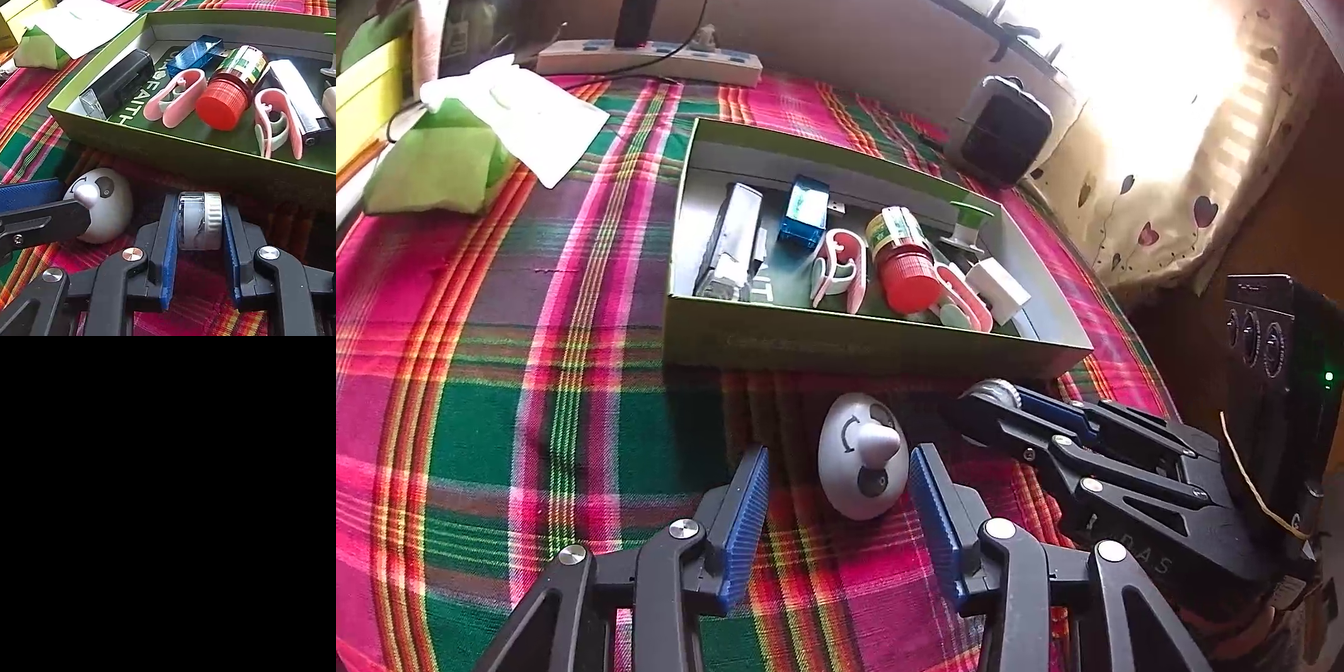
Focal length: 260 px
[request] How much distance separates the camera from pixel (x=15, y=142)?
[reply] roughly 23.5 centimeters
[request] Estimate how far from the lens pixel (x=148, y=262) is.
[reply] roughly 8.3 centimeters
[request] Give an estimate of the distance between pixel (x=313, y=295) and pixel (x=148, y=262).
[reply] roughly 5.3 centimeters
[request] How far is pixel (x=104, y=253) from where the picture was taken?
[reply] roughly 14.3 centimeters
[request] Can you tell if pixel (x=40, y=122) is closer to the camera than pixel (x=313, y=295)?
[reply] nope
